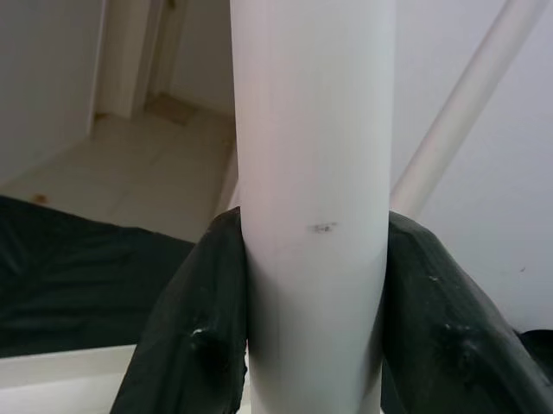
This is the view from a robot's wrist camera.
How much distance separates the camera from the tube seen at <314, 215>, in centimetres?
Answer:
6.5 cm
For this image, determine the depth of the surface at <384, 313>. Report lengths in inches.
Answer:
2.8 in
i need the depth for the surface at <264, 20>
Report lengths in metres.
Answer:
0.061 m
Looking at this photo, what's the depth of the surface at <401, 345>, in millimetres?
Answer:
65 mm
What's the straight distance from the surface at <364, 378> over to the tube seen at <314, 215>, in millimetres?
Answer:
36 mm
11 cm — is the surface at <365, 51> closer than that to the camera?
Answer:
yes
